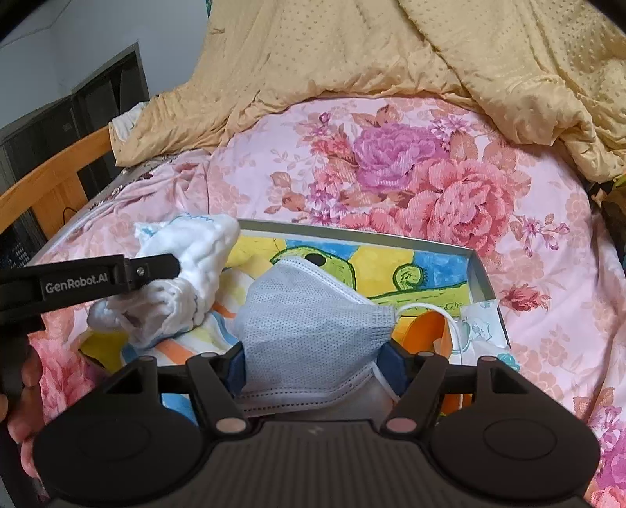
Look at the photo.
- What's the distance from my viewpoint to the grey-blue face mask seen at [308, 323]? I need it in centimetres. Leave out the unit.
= 11.9
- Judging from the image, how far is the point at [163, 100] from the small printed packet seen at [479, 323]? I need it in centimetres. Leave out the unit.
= 72.4
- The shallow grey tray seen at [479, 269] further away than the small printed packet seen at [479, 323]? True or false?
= True
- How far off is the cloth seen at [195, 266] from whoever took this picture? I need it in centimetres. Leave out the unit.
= 18.9
